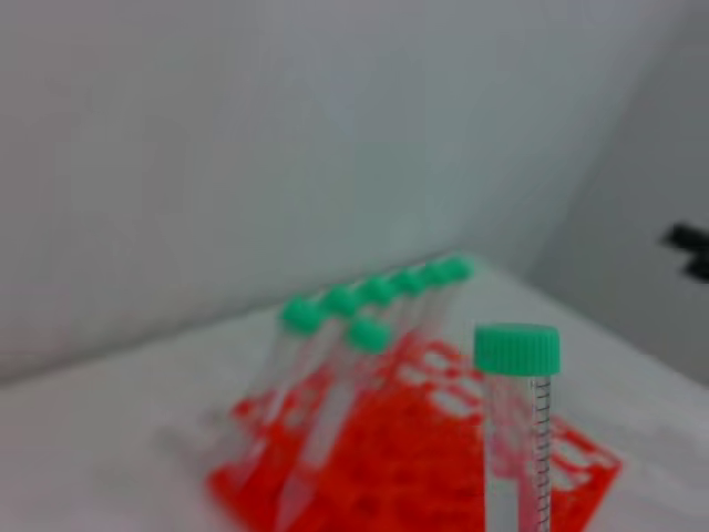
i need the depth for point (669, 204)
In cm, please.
112.4cm.
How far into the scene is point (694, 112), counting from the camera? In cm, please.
108.7cm.
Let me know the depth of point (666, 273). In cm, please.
114.2cm.
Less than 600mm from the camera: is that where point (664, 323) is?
No.
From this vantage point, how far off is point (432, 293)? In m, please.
0.435m.
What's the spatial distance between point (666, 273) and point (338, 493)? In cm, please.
98.0cm.
